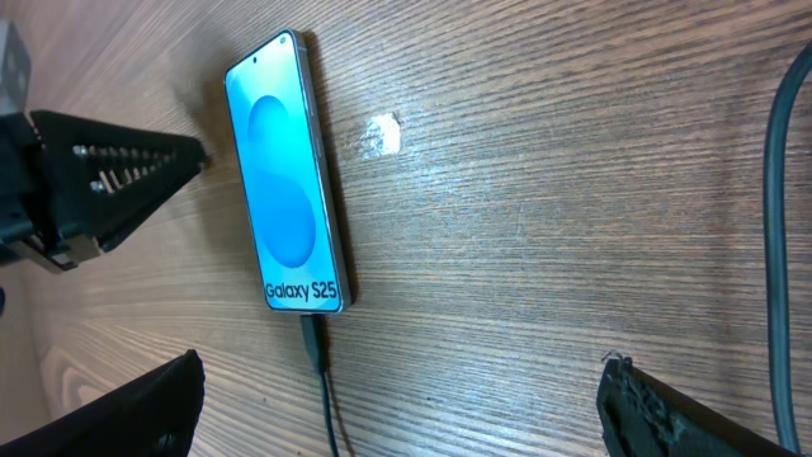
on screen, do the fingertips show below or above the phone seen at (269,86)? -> below
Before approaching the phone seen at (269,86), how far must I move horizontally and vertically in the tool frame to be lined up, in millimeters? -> left by 72, up by 48
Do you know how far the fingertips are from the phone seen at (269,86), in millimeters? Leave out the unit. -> 180
